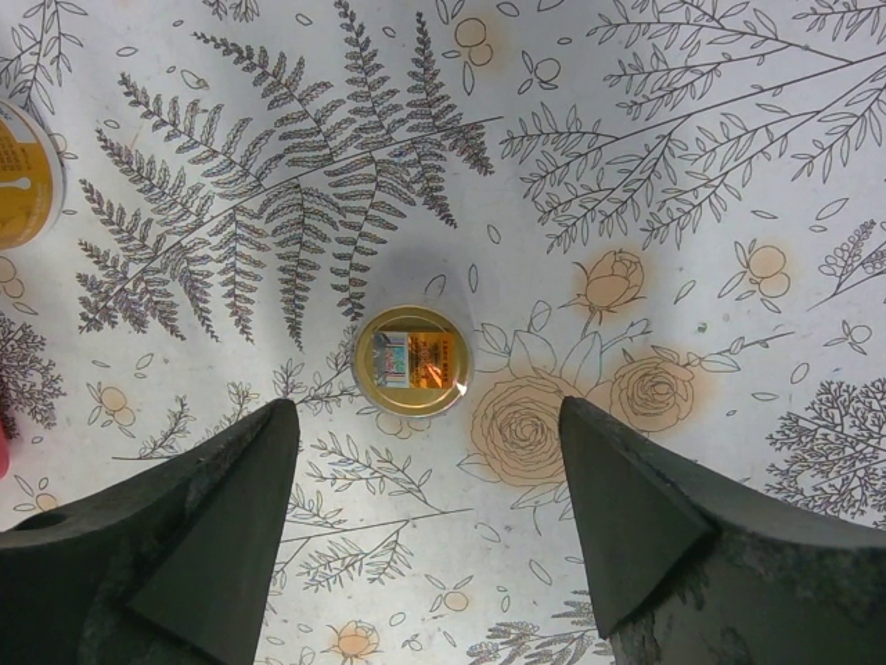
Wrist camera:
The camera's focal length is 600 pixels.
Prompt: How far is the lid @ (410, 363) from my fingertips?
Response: 3.9 cm

